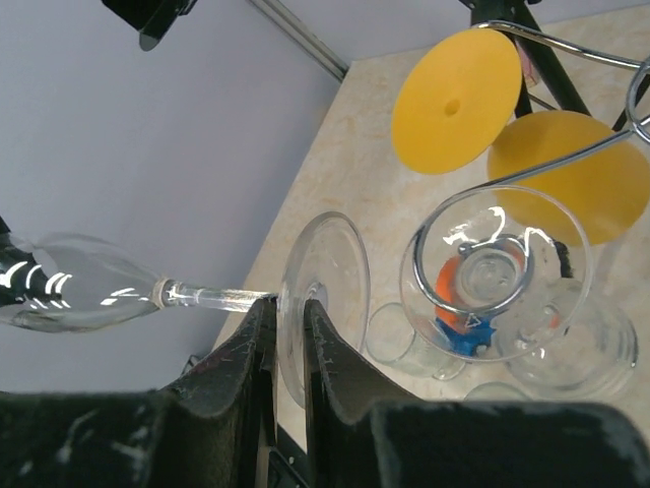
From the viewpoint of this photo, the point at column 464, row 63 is 8.8 inches away.
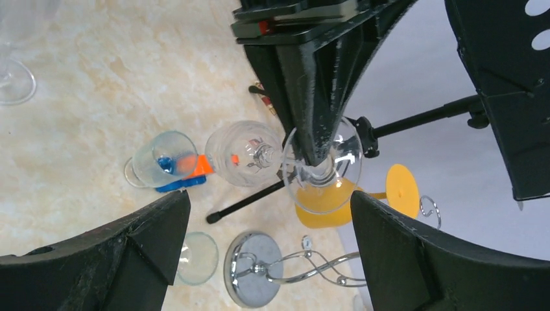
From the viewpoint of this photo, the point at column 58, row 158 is 14.8 inches away.
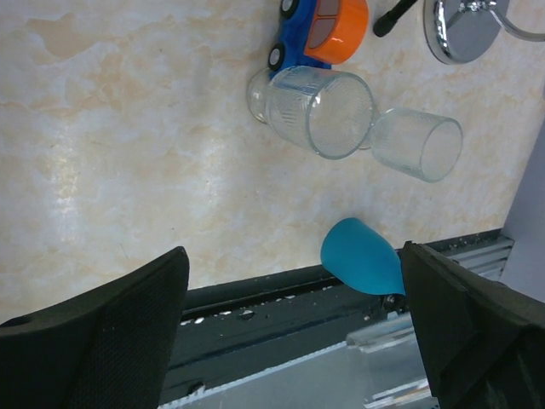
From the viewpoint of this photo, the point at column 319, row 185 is 17.7 inches away.
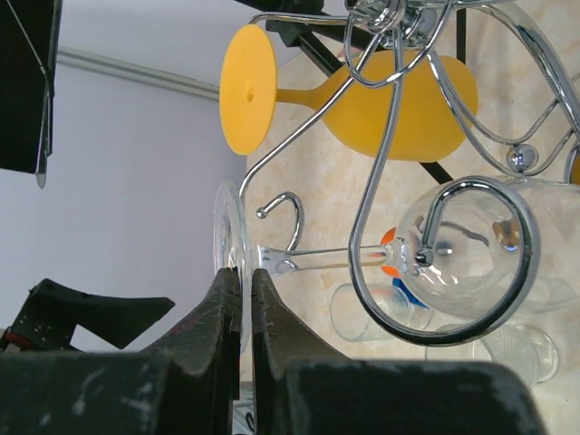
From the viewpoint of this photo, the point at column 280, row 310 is 3.9 inches away.
